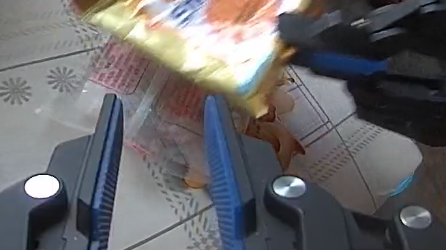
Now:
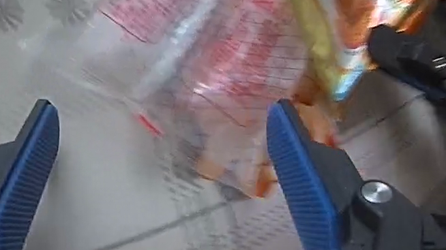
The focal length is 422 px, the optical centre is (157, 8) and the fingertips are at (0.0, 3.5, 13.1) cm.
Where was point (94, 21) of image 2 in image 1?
[85, 87]
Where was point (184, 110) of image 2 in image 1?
[166, 138]
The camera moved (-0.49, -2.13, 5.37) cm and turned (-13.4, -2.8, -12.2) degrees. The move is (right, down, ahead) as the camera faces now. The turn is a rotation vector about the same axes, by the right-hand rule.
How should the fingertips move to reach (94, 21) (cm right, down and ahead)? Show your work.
Same point in image 1: (85, 87)
Lens distortion: small
With the camera's turn undone = (85, 87) rotated by (13.4, 2.8, 12.2) degrees = (102, -27)
Parallax in y = -27 - 21 = -48 px
Pixels from centre = -27 - 8 = -35 px
Depth = (focal length × move down - pixels from centre × move ahead) / parallax = (422 × (-2.13) - (-35) × 5.37) / (-48) = (-898.86 - (-187.95)) / (-48) = -710.91 / (-48) = 14.8 cm
Right of the camera = (x - centre x) × depth / focal length = (94 - 157) × 14.8 / 422 = -2.2 cm
Down from the camera = (y - centre y) × depth / focal length = (21 - 8) × 14.8 / 422 = 0.5 cm
Offset = (right, down, depth) - fingertips = (-2.2, 0.5, 14.8) - (0.0, 3.5, 13.1) = (-2.2, -3.0, 1.7) cm
Between the fingers? no
